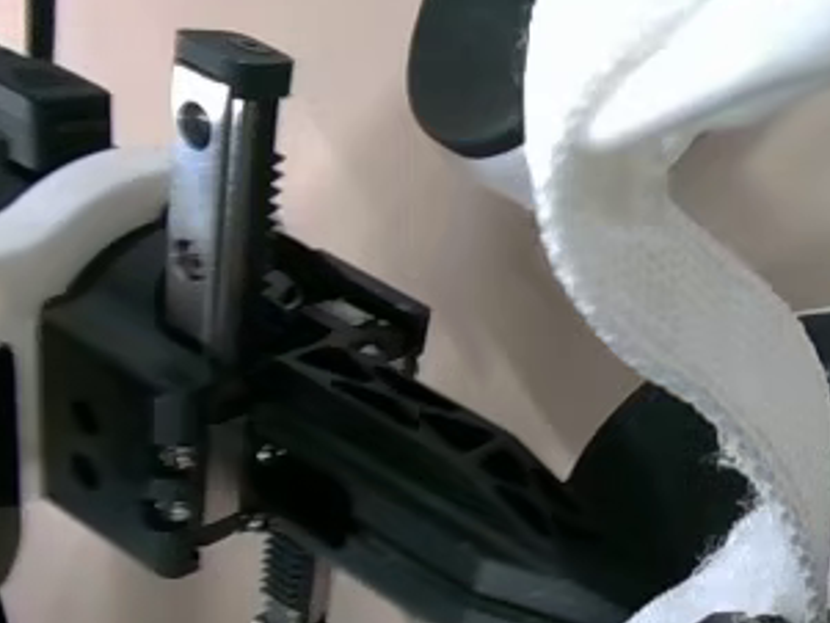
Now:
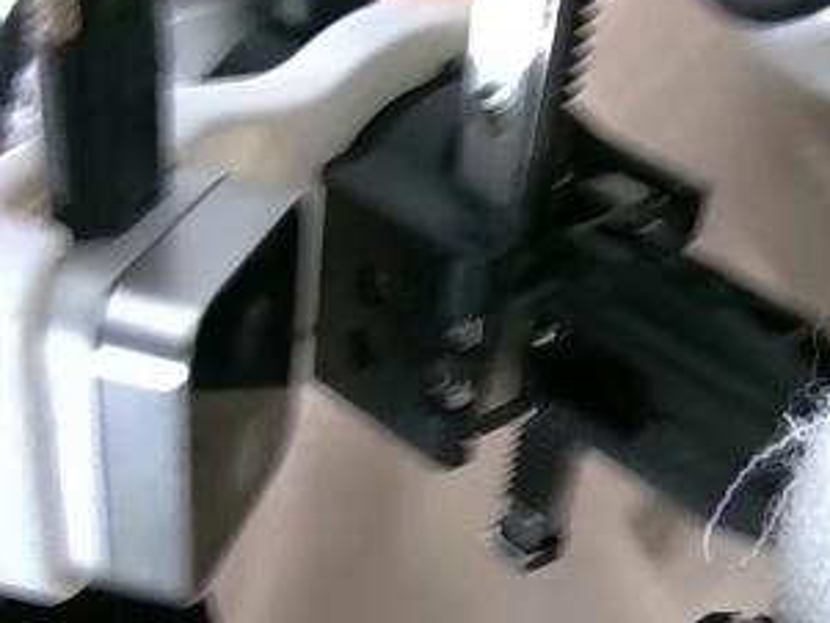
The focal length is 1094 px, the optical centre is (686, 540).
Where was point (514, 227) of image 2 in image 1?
[215, 361]
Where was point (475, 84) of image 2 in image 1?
[174, 236]
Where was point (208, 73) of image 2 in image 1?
out of view
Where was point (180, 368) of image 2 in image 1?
out of view
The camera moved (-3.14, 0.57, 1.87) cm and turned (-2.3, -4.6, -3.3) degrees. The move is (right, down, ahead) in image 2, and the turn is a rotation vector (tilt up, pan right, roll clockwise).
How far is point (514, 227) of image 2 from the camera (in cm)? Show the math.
Same point in image 1: (215, 361)
Lens distortion: small
Without the rotation = (215, 361) rotated by (2.3, 4.6, 3.3) degrees = (325, 298)
Disparity in x = 325 - 514 = -189 px
Pixels from centre = 325 - 686 = -361 px
Depth = (focal length · move right - pixels from centre · move ahead) / disparity = (1094 · (-3.14) - (-361) · 1.87) / (-189) = (-3435.16 - (-675.07)) / (-189) = -2760.09 / (-189) = 14.6 cm
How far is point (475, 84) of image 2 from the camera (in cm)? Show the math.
Same point in image 1: (174, 236)
Lens distortion: small
Without the rotation = (174, 236) rotated by (2.3, 4.6, 3.3) degrees = (291, 173)
Disparity in x = 291 - 475 = -184 px
Pixels from centre = 291 - 686 = -395 px
Depth = (focal length · move right - pixels from centre · move ahead) / disparity = (1094 · (-3.14) - (-395) · 1.87) / (-184) = (-3435.16 - (-738.65)) / (-184) = -2696.51 / (-184) = 14.7 cm
